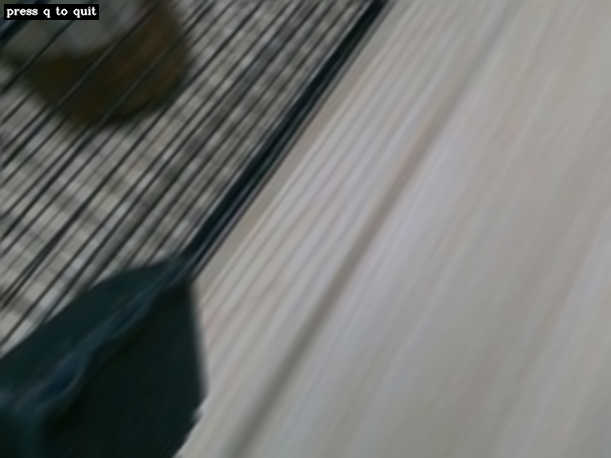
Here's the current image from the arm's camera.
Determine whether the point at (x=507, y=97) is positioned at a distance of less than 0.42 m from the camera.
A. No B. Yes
B. Yes
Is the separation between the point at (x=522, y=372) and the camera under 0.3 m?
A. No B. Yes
B. Yes
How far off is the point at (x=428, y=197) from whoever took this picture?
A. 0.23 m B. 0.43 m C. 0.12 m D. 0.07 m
A. 0.23 m
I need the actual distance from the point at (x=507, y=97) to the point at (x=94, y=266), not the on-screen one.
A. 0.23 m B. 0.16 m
B. 0.16 m
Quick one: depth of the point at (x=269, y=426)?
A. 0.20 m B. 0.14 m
A. 0.20 m
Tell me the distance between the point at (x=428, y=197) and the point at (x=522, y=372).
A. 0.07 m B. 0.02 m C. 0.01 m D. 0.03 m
A. 0.07 m
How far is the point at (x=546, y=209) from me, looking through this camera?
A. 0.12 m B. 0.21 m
B. 0.21 m
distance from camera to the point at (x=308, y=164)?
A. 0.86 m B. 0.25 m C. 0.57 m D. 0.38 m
B. 0.25 m
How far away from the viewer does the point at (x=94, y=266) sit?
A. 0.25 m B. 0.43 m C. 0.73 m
A. 0.25 m
